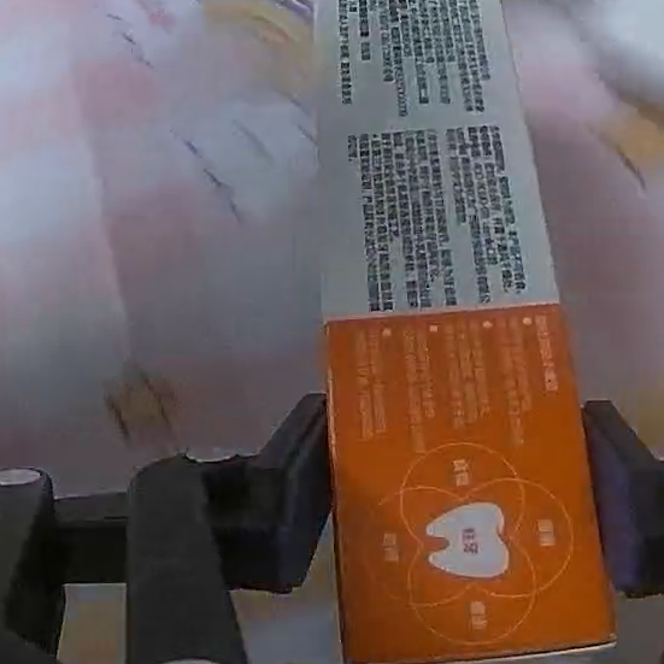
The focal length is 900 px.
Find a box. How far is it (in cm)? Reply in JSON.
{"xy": [466, 518], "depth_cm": 11.5}
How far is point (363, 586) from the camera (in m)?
0.110
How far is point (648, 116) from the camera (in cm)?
24.6
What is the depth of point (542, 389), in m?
0.125
